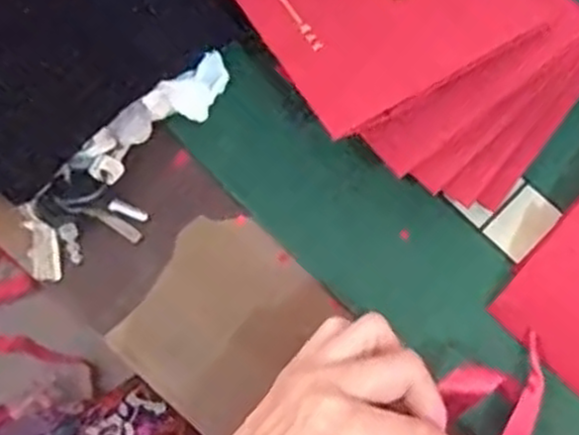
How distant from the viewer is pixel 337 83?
0.382 metres

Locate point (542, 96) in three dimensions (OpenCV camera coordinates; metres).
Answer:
(0.142, -0.068, 0.398)

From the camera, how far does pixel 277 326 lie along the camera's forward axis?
422mm

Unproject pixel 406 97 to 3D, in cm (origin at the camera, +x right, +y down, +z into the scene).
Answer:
(6.1, -6.2, 37.8)

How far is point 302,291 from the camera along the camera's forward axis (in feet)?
1.391

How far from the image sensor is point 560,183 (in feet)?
1.347

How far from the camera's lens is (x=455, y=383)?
352mm

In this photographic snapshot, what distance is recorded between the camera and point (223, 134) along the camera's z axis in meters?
0.446

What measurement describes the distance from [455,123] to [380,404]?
0.150 m

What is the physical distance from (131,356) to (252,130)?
0.467 feet

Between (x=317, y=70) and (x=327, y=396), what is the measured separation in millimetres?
165

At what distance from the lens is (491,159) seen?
39.6 centimetres

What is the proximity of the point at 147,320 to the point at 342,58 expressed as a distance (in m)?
0.179

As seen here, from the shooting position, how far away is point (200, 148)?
0.445 m

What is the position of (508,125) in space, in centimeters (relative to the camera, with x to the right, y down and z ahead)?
(12.1, -5.1, 39.5)

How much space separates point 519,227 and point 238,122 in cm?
17.5

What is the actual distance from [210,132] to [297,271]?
9.6cm

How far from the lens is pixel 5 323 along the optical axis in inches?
37.64
